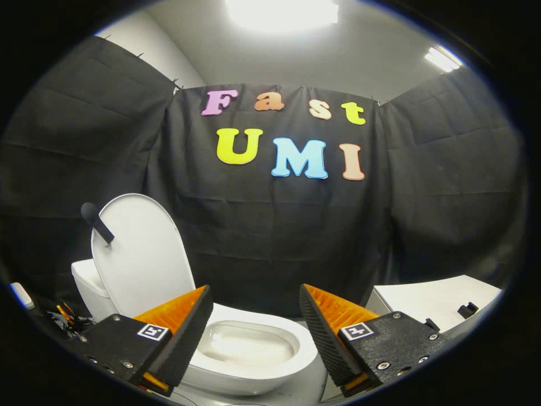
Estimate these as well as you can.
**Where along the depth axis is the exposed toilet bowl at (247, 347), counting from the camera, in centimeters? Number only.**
33.7

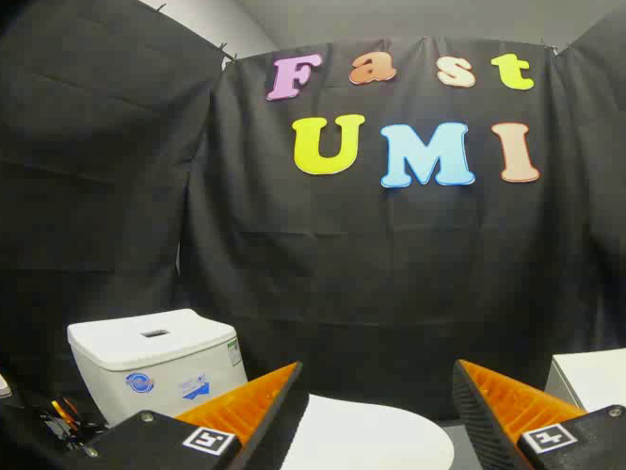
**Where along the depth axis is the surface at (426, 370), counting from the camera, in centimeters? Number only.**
99.8

